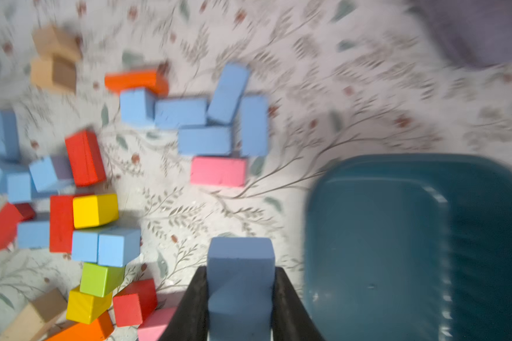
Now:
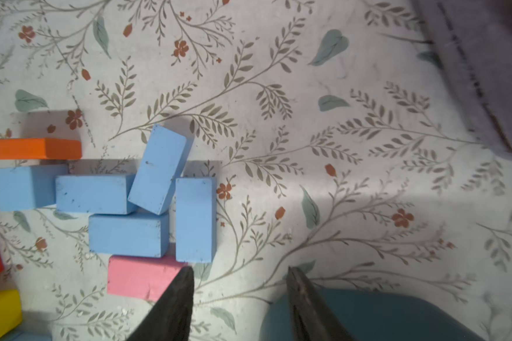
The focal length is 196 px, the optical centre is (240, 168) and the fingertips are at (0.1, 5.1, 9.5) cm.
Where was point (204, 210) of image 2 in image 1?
[260, 118]
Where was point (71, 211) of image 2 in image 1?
[165, 126]
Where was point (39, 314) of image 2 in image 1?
[131, 212]
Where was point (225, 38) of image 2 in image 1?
[271, 8]
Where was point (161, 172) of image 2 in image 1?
[230, 94]
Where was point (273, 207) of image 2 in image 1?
[308, 120]
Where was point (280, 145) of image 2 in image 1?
[311, 76]
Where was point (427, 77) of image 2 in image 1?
[412, 25]
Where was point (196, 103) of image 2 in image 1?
[251, 51]
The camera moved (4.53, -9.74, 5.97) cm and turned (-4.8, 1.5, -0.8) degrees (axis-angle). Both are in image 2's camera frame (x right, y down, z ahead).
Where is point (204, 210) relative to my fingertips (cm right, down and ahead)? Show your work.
Same point in image 1: (260, 118)
Lens distortion: small, but non-square pixels can throw off triangulation
Estimated depth ≈ 14.9 cm
Right of the camera ≈ -2.8 cm
Down from the camera ≈ 3.0 cm
From the fingertips = (right, down, depth) - fingertips = (-2.8, 3.0, 14.9) - (0.1, 5.1, 9.5) = (-2.9, -2.1, 5.4) cm
Between the fingers? no
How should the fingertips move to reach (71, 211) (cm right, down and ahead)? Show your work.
Same point in image 1: (165, 126)
Lens distortion: small
Corrected for the turn = (165, 126) rotated by (4.8, -1.5, 0.8) degrees = (158, 107)
Shift in y = 107 - 211 = -104 px
Pixels from centre = 107 - 168 = -61 px
Depth = (focal length * move down - pixels from centre * move ahead) / shift = (196 * (-9.74) - (-61) * 5.97) / (-104) = (-1909.04 - (-364.17)) / (-104) = -1544.87 / (-104) = 14.9 cm
Right of the camera ≈ -12.9 cm
Down from the camera ≈ 3.1 cm
From the fingertips = (right, down, depth) - fingertips = (-12.9, 3.1, 14.9) - (0.1, 5.1, 9.5) = (-13.0, -2.0, 5.4) cm
Between the fingers? no
